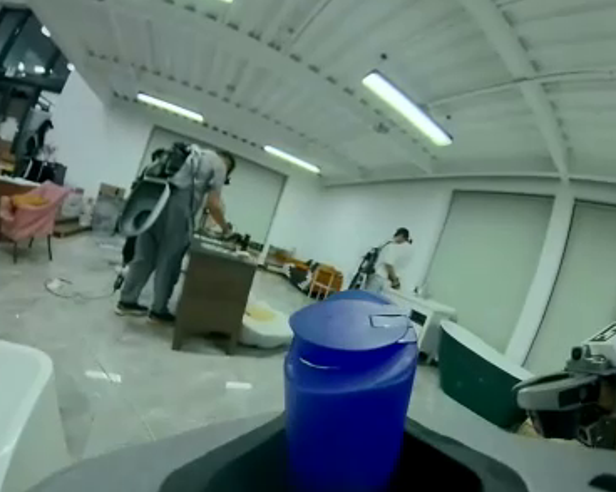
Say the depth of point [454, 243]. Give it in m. 3.36 m
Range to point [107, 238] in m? 4.25 m
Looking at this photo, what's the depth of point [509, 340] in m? 2.36 m
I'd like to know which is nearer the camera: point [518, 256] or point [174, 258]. Point [174, 258]
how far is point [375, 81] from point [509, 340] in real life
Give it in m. 3.14 m
